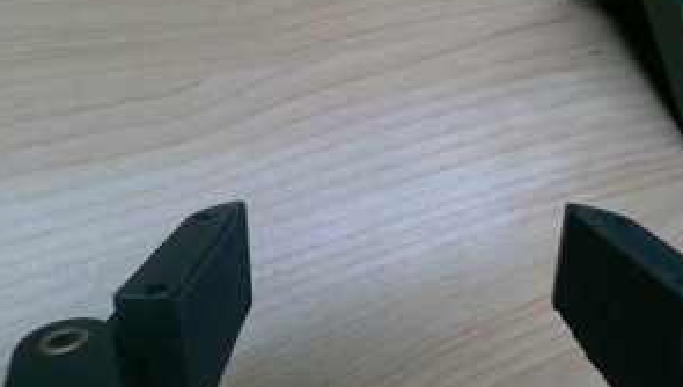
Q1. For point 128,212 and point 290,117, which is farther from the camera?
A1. point 290,117

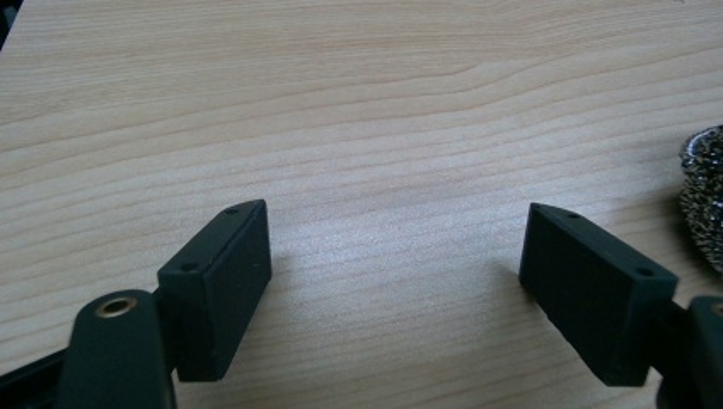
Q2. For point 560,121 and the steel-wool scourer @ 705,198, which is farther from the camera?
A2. point 560,121

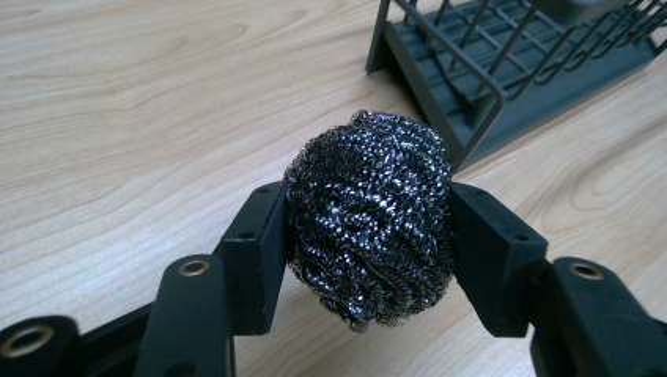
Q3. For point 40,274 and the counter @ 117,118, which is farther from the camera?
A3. the counter @ 117,118

